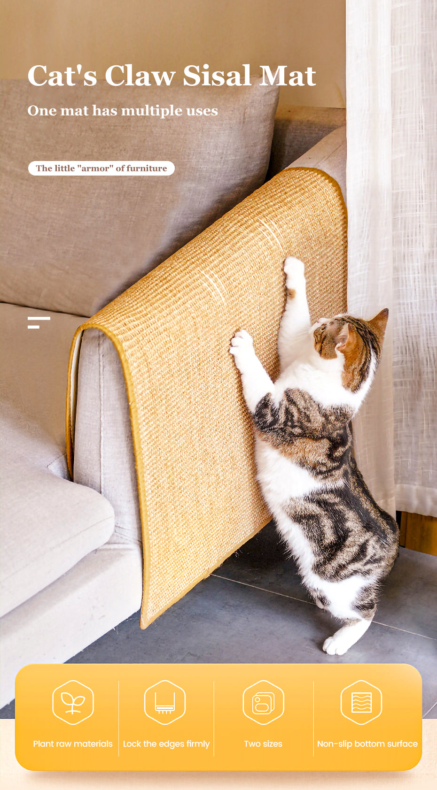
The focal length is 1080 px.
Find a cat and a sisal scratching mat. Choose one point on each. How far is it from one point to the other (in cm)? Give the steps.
Cat: pixel (322, 456), depth ≈ 174.4 cm
Sisal scratching mat: pixel (206, 373), depth ≈ 163.6 cm
Offset in the image plane ≈ 22.6 cm
Depth offset = 174.4 − 163.6 = 10.8 cm
Total distance = √(offset in the image plane² + depth offset²) = √(22.6² + 10.8²) = 25.0 cm
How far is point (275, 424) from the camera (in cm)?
171.8
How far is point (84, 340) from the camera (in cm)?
156.0
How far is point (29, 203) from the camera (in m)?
2.11
